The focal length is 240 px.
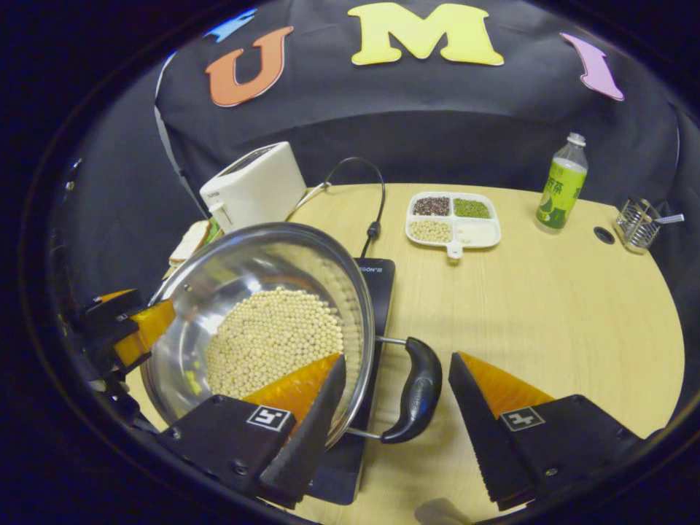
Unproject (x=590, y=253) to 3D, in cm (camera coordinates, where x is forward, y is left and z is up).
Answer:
(24.9, -42.5, 2.4)

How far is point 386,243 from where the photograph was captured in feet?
1.258

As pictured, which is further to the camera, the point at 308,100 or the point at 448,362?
the point at 308,100

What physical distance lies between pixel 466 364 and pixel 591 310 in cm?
28.4

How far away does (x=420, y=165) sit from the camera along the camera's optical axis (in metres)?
0.528

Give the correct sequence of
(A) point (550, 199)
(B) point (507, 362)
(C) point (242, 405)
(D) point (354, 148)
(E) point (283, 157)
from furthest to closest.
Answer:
(D) point (354, 148) > (E) point (283, 157) > (A) point (550, 199) > (B) point (507, 362) > (C) point (242, 405)

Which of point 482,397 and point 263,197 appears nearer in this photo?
point 482,397

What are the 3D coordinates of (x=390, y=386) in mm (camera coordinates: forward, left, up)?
(215, -37, -151)

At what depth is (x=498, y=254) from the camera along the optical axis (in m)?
0.308

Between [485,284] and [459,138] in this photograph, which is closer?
[485,284]

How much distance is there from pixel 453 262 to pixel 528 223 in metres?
0.198

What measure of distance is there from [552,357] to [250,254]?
1.327 ft

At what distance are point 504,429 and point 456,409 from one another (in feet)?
0.555

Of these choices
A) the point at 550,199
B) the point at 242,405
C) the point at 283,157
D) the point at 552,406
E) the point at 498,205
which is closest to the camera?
the point at 552,406

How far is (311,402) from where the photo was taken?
92 mm

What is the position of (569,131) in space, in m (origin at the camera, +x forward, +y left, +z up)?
(0.294, -0.523, 0.401)

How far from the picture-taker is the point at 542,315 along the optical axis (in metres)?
0.219

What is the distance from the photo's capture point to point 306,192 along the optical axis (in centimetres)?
56.9

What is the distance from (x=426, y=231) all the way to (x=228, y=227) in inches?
14.10

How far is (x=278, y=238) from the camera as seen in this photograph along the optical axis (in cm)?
26.3

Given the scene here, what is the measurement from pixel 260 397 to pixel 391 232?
35.6cm

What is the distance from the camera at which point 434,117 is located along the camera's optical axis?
41.9cm

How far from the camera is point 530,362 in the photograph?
0.604 ft
